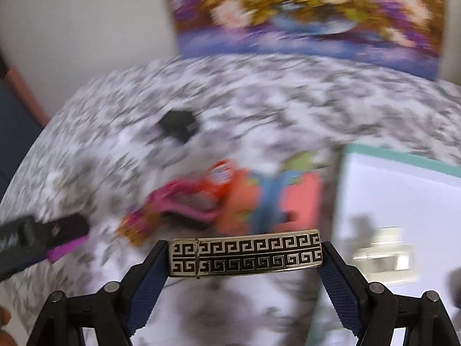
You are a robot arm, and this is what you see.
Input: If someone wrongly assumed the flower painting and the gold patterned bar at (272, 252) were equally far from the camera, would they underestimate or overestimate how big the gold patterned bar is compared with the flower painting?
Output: overestimate
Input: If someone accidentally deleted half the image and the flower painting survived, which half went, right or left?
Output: left
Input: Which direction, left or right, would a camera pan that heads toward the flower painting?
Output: right
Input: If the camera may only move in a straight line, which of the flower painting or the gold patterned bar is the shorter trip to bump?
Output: the gold patterned bar
